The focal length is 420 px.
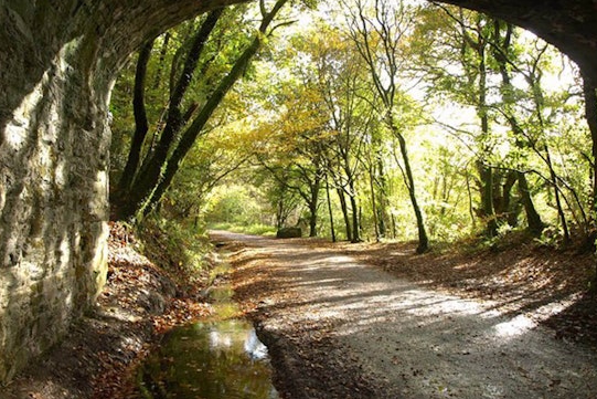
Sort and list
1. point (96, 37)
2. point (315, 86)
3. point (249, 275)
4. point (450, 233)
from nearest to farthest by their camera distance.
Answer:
point (96, 37)
point (249, 275)
point (450, 233)
point (315, 86)

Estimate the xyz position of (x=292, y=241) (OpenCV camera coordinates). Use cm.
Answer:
(-33, 252, 2542)

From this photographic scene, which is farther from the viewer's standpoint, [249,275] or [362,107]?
[362,107]

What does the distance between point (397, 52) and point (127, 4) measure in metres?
13.2

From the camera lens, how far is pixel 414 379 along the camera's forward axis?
451cm

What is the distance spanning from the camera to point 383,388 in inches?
170

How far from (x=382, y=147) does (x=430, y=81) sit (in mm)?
8942

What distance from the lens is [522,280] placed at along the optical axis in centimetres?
872

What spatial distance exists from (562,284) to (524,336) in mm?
2674

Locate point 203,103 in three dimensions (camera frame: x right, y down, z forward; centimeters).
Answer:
(-280, -284, 1257)

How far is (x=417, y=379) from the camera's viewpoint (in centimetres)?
451

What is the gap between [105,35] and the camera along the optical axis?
5.08m

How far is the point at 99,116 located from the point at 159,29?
1534mm

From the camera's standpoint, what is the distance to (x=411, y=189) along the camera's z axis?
15.0m

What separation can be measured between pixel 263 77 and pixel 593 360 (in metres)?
12.8

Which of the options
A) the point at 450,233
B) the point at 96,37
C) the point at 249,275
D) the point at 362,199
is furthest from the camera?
the point at 362,199

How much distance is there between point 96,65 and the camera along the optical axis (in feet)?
17.3

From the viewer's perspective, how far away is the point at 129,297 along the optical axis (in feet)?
22.5

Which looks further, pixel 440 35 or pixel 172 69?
pixel 440 35

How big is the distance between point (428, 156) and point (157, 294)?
20.3 m

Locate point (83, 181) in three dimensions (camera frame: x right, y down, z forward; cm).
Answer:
(-269, -22, 534)

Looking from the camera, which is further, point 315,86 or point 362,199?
point 362,199

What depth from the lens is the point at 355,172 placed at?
24928 mm
